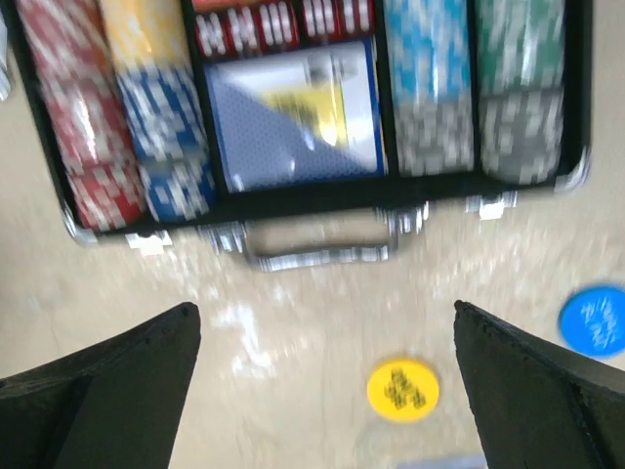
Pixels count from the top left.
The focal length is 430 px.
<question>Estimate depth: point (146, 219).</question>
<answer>Roughly 24.7 cm from the viewpoint.</answer>
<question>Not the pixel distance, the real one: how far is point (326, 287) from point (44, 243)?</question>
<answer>Approximately 20.2 cm.</answer>
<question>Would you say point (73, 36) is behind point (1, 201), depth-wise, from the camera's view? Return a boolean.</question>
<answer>false</answer>
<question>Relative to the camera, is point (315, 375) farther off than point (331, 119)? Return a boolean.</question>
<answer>true</answer>
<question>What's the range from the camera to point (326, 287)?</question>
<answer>It's 28.5 cm away.</answer>
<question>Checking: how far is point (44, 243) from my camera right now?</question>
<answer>30.5 cm, roughly.</answer>
